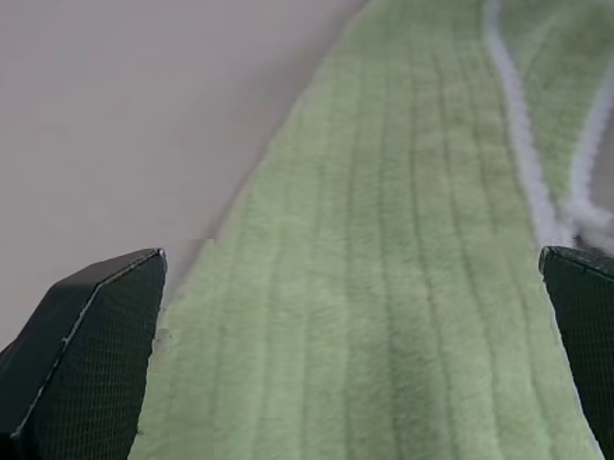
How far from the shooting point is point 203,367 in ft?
0.525

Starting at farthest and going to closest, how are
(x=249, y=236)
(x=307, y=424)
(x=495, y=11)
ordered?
(x=495, y=11) > (x=249, y=236) > (x=307, y=424)

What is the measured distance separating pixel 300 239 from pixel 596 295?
11.6 centimetres

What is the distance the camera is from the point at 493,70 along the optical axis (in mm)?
253

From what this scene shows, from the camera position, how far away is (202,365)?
0.526ft

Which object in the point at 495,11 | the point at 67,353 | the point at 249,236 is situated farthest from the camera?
the point at 495,11

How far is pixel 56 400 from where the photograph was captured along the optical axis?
6.2cm

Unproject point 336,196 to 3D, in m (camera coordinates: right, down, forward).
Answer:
(0.011, -0.012, 0.203)

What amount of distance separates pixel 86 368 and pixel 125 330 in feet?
0.045

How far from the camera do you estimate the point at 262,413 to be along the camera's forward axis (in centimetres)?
14.7

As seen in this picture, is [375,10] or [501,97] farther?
[375,10]

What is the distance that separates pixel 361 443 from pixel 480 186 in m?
0.101

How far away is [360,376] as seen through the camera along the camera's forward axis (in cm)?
15.0

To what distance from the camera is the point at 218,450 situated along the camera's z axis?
0.142 metres

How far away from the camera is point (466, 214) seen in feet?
0.612

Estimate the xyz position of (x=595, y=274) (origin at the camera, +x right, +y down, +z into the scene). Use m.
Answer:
(0.044, 0.007, 0.084)

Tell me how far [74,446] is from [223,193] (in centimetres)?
16.7

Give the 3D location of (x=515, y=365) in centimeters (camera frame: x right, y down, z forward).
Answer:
(5.7, 3.7, 15.2)

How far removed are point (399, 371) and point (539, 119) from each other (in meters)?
0.138

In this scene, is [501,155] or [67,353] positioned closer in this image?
[67,353]

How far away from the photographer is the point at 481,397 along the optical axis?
147 millimetres

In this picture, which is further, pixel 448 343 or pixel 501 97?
pixel 501 97
